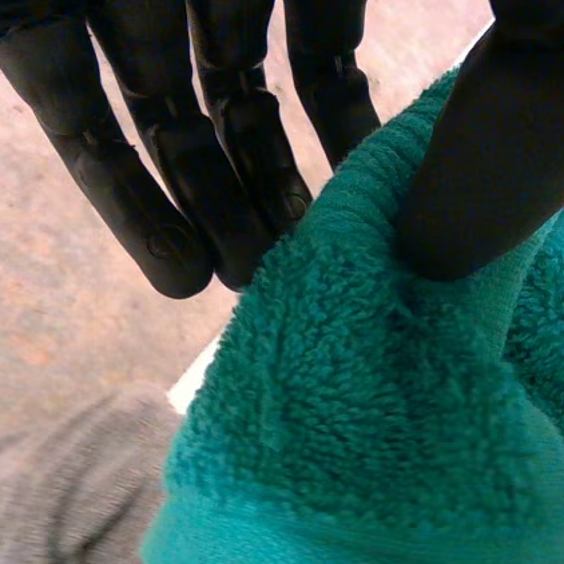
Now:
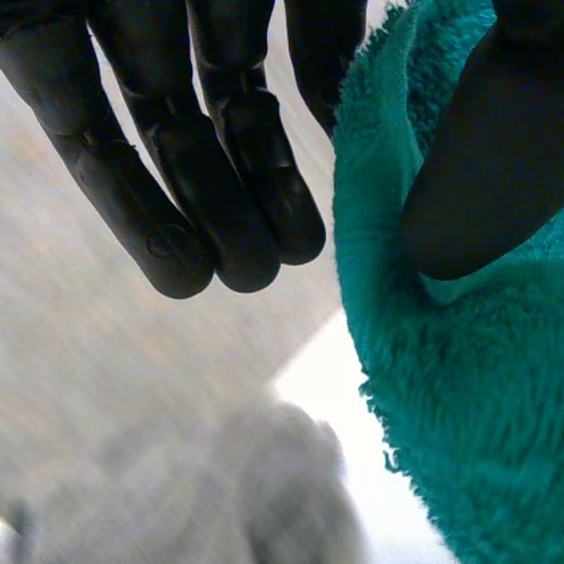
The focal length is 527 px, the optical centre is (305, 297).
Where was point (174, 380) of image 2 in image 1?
[59, 386]
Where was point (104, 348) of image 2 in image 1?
out of view
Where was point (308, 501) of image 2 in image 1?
[152, 507]
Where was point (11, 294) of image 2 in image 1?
out of view
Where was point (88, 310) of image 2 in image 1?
out of view
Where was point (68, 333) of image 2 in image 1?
out of view
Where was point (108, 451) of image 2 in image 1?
out of view
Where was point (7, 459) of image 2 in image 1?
out of view
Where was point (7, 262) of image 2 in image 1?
out of view
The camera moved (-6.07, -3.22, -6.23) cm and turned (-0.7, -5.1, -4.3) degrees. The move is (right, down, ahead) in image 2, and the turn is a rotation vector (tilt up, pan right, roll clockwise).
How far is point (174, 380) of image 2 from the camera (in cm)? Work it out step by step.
Match in image 1: (59, 386)
Lens distortion: small
With the camera's turn undone = (59, 386) rotated by (0.7, 5.1, 4.3) degrees = (109, 360)
Shift in x = 109 - 174 = -65 px
Pixels from centre = 109 - 305 = -196 px
Depth = (focal length × move right - pixels from centre × move ahead) / shift = (527 × (-6.07) - (-196) × (-6.23)) / (-65) = (-3198.89 - 1221.08) / (-65) = -4419.97 / (-65) = 68.0 cm
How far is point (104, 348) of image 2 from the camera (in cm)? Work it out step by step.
Match in image 1: out of view, so can't triangulate
Depth by eye ≈ 62.4 cm
